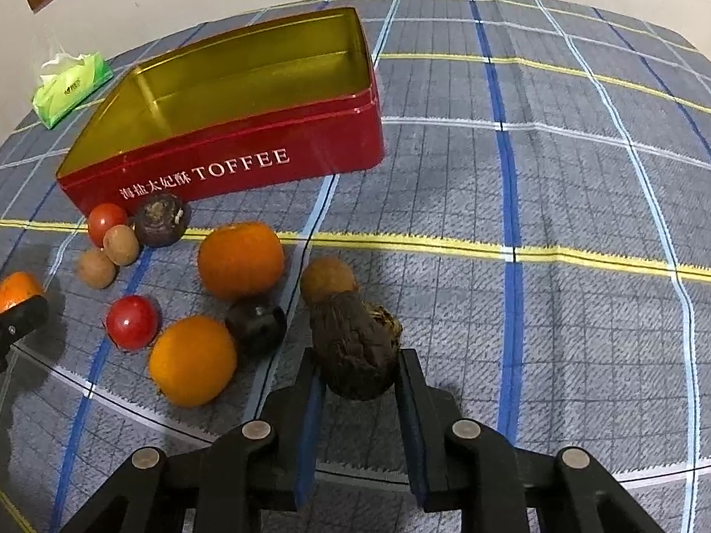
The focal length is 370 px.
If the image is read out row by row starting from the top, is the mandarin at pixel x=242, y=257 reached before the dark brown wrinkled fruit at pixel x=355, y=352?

yes

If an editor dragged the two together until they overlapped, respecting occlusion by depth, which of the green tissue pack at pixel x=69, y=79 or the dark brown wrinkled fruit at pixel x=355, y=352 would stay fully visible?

the dark brown wrinkled fruit

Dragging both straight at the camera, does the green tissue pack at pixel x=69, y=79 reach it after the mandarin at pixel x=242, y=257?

yes

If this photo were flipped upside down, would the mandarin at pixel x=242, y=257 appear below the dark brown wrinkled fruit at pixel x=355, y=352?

yes

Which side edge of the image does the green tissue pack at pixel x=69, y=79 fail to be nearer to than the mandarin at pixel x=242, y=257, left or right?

right

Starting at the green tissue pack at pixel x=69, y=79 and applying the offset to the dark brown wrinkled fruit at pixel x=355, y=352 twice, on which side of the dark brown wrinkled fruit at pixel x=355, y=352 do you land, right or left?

right

